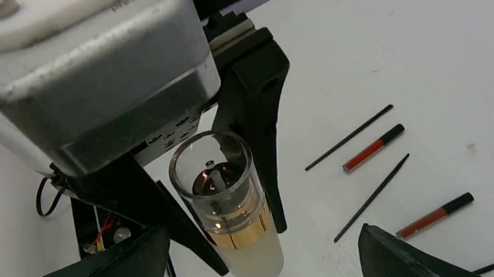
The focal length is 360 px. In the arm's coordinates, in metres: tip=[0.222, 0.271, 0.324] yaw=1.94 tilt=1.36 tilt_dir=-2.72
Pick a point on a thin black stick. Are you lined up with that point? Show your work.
Thin black stick: at (397, 168)
Spot straight below the gripper: (261, 231)
Gap right in the picture ≈ 0.105 m
Gap up in the picture ≈ 0.196 m
Picture right, in the arm's axes = (cos(yaw), sin(yaw)) = (cos(1.94), sin(1.94)) = (-0.361, 0.933)
Picture up, in the arm's axes = (-sin(yaw), cos(yaw)) = (-0.933, -0.361)
Move = gap right × picture right + gap up × picture up = 0.105 × (-0.361, 0.933) + 0.196 × (-0.933, -0.361) = (-0.221, 0.027) m
Goal = tip + move = (0.222, 0.271) + (-0.221, 0.027) = (0.001, 0.298) m
Length of the move = √((-0.221)² + 0.027²) = 0.223 m
Lined up (within 0.02 m)? 0.223 ≥ 0.02, so no
